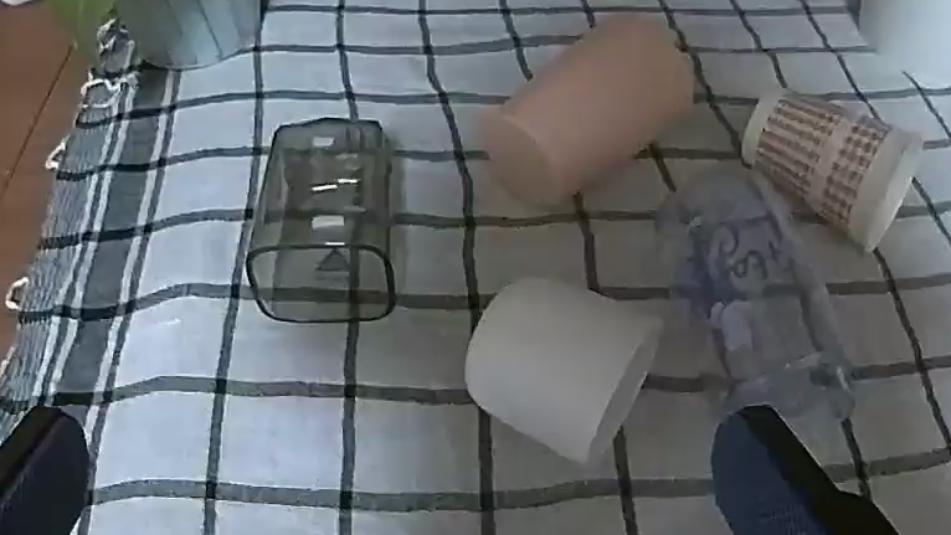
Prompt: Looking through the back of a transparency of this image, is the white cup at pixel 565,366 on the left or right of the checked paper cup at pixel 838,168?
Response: right

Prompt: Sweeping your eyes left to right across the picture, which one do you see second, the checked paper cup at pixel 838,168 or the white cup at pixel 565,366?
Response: the checked paper cup

